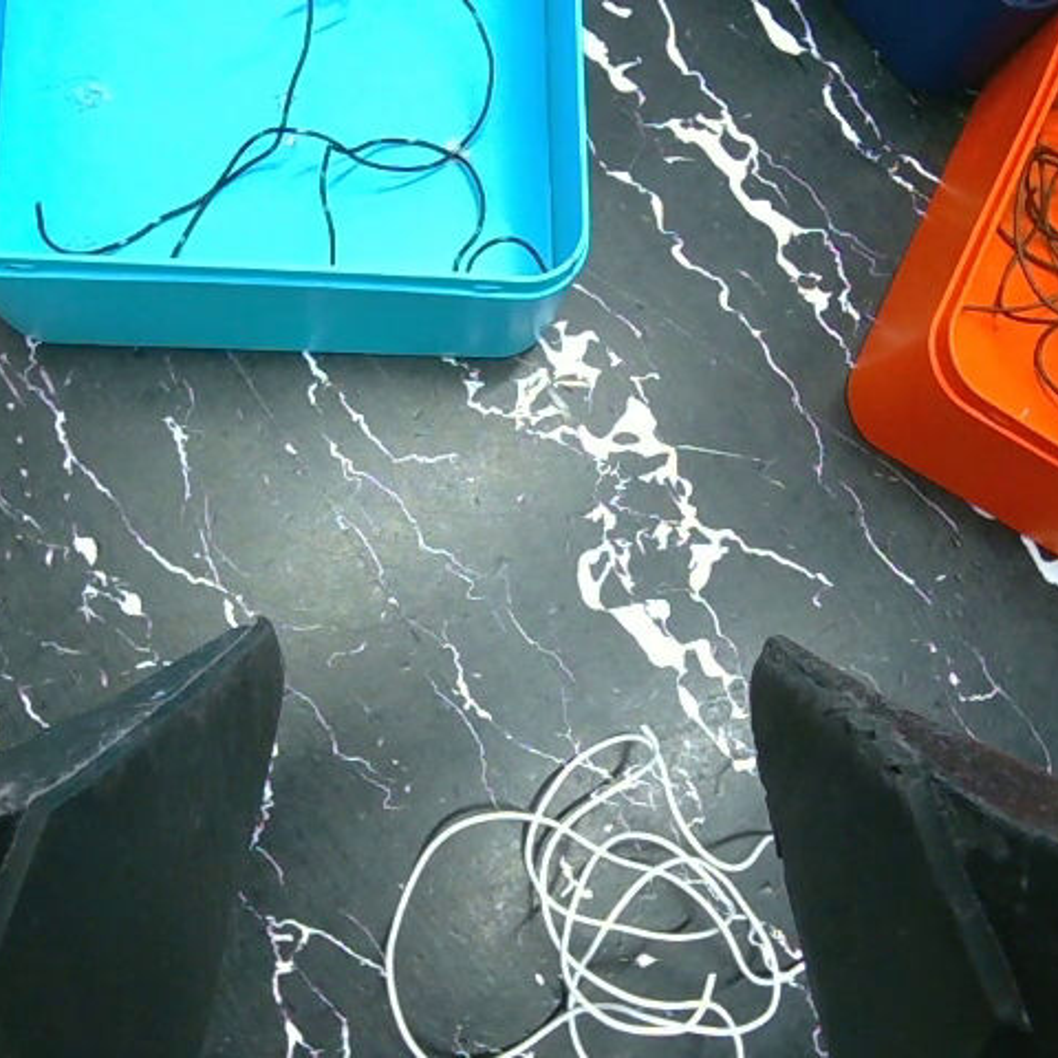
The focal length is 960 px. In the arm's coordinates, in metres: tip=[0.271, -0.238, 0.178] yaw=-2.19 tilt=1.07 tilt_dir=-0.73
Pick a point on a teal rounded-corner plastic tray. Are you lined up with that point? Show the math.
Teal rounded-corner plastic tray: at (95, 100)
Spot straight below the gripper: (418, 685)
Error right in the picture ≈ -0.111 m
Error up in the picture ≈ 0.191 m
Picture right, in the arm's axes = (cos(yaw), sin(yaw)) = (cos(-2.19), sin(-2.19)) = (-0.580, -0.814)
Picture up, in the arm's axes = (-sin(yaw), cos(yaw)) = (0.814, -0.580)
Move = error right × picture right + error up × picture up = -0.111 × (-0.580, -0.814) + 0.191 × (0.814, -0.580) = (0.220, -0.020) m
Target = tip + move = (0.271, -0.238) + (0.220, -0.020) = (0.491, -0.258) m
Length of the move = √(0.220² + (-0.020)²) = 0.221 m
Lined up (within 0.02 m)? 0.221 ≥ 0.02, so no
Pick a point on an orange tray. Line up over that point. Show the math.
Orange tray: at (964, 419)
Spot straight below the gripper: (418, 685)
Error right in the picture ≈ 0.167 m
Error up in the picture ≈ 0.082 m
Picture right, in the arm's axes = (cos(yaw), sin(yaw)) = (cos(-2.19), sin(-2.19)) = (-0.580, -0.814)
Picture up, in the arm's axes = (-sin(yaw), cos(yaw)) = (0.814, -0.580)
Move = error right × picture right + error up × picture up = 0.167 × (-0.580, -0.814) + 0.082 × (0.814, -0.580) = (-0.030, -0.183) m
Target = tip + move = (0.271, -0.238) + (-0.030, -0.183) = (0.241, -0.421) m
Length of the move = √((-0.030)² + (-0.183)²) = 0.185 m
Lined up before the move (within 0.02 m)? 0.185 ≥ 0.02, so no
